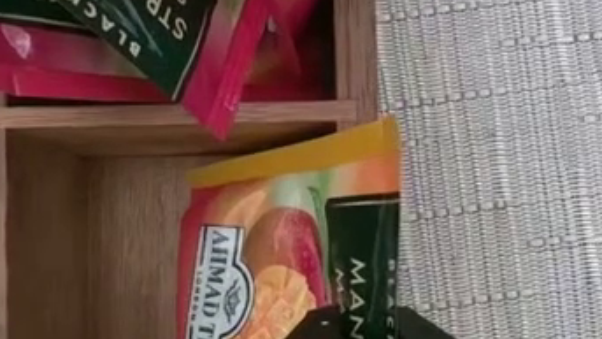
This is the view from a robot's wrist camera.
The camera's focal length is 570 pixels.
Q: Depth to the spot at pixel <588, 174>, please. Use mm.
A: Approximately 153 millimeters.
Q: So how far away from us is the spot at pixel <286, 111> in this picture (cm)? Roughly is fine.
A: Approximately 11 centimeters.
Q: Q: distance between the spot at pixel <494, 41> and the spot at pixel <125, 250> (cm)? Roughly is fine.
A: Straight line: 11 centimeters.
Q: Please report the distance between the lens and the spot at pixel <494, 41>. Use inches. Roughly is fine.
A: Looks like 6 inches.
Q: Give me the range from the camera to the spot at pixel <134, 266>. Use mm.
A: I'd estimate 149 millimeters.
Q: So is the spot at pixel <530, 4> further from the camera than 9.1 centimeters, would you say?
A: yes
